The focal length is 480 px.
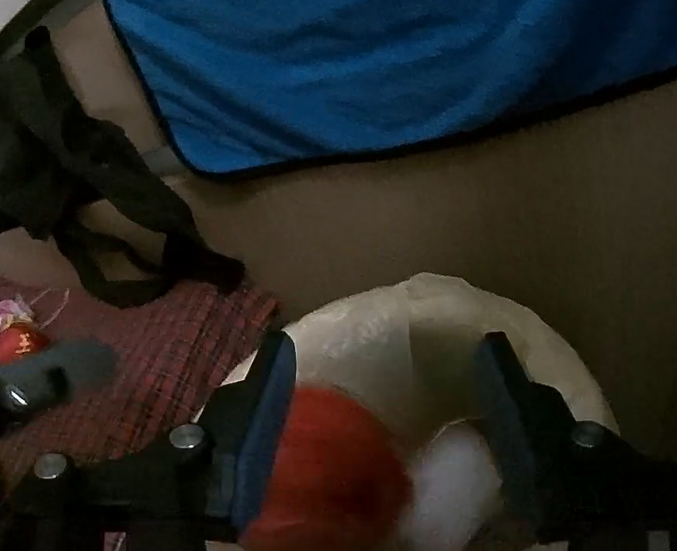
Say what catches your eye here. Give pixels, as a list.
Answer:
- white tissue [451,493]

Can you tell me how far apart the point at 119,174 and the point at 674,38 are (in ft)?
1.20

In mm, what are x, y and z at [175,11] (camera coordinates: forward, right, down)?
(254, -107, -161)

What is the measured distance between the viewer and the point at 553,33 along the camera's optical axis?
0.20 meters

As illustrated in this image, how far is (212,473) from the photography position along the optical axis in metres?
0.08

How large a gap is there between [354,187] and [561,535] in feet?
0.89

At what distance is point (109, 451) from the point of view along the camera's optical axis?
0.955 ft

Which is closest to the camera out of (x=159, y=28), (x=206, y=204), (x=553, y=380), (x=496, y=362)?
(x=496, y=362)

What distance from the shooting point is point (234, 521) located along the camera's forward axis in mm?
70

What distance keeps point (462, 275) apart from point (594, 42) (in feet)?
0.61

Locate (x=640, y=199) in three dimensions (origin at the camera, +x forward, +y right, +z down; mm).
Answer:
(253, 188, -44)

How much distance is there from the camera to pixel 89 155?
30.8 cm

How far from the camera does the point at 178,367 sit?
0.35m

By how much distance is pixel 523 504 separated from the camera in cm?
7.3

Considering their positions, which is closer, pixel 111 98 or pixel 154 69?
pixel 154 69

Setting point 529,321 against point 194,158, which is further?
point 194,158

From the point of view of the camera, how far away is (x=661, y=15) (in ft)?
0.56

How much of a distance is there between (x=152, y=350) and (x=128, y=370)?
27mm
